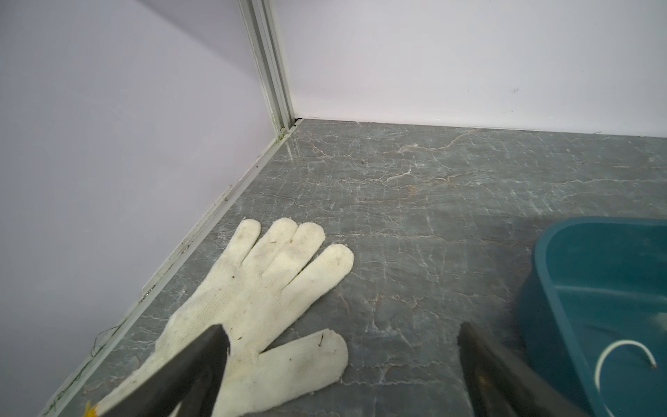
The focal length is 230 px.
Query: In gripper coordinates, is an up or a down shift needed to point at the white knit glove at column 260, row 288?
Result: Down.
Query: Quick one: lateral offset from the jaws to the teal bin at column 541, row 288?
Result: Right: 113 mm.
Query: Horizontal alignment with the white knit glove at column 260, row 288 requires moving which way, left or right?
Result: Left.
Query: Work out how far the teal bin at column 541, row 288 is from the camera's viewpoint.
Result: 129 mm.
